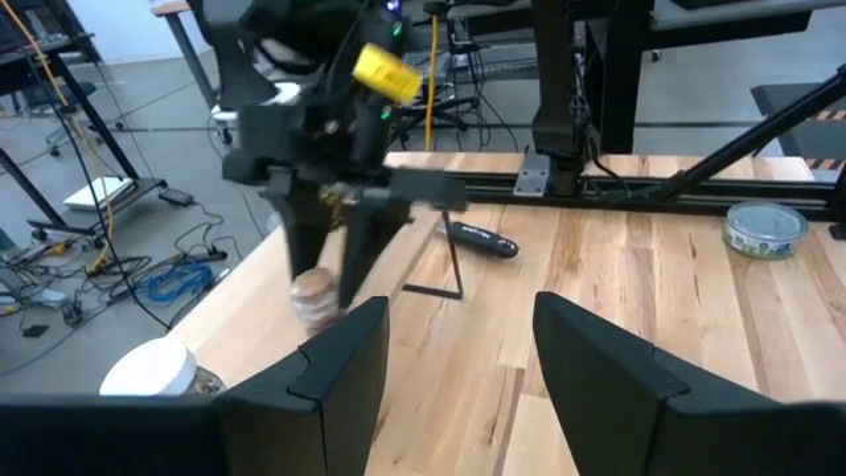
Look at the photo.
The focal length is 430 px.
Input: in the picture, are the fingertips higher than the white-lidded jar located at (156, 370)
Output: yes
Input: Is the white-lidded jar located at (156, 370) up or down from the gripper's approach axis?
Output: down
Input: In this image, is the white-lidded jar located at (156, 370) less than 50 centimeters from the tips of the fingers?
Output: yes
